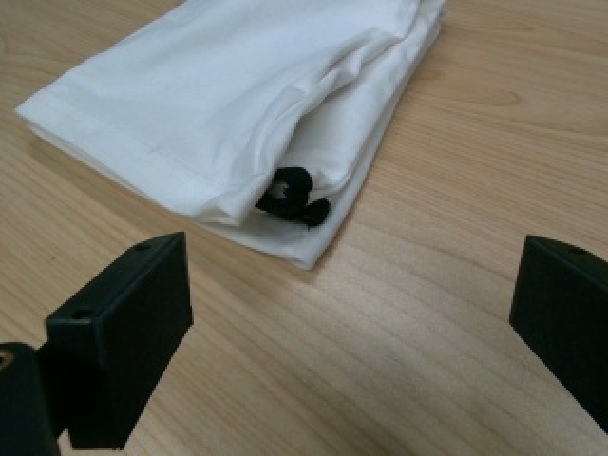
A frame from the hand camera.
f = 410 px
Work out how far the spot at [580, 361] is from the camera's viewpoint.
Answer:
The range from the camera to the spot at [580, 361] is 8 centimeters.
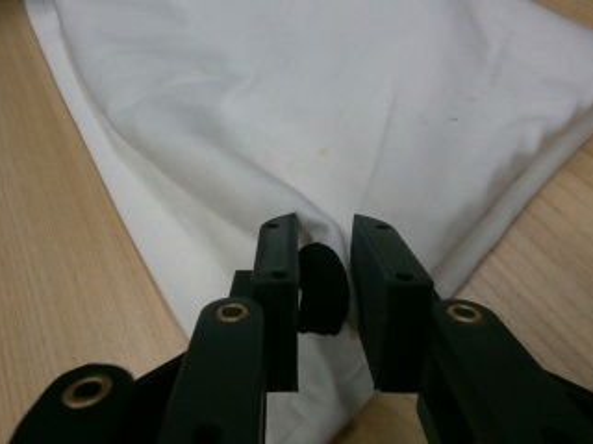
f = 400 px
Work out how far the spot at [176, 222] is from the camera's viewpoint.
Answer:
The range from the camera to the spot at [176, 222] is 14 centimeters.
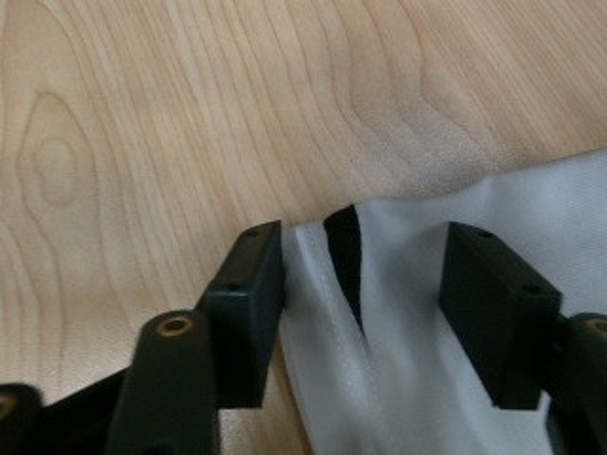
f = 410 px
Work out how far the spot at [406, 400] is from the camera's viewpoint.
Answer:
The range from the camera to the spot at [406, 400] is 8 centimeters.
